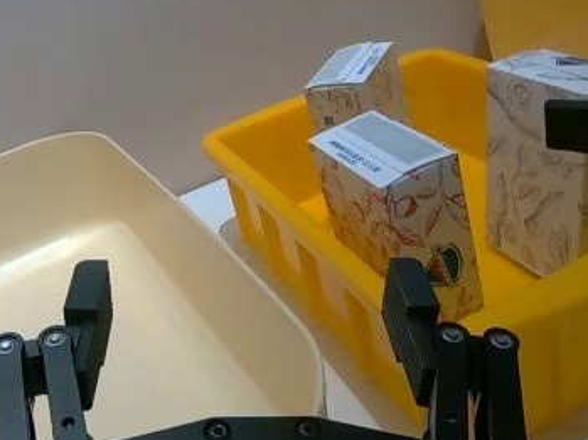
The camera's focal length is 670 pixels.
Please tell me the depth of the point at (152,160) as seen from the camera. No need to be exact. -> 49 cm
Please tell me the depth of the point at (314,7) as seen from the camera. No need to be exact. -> 50 cm
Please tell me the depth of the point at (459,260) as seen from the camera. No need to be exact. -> 28 cm
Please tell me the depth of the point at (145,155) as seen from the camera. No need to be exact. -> 49 cm
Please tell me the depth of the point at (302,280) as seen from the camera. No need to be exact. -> 34 cm
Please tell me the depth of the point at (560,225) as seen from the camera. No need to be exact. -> 31 cm
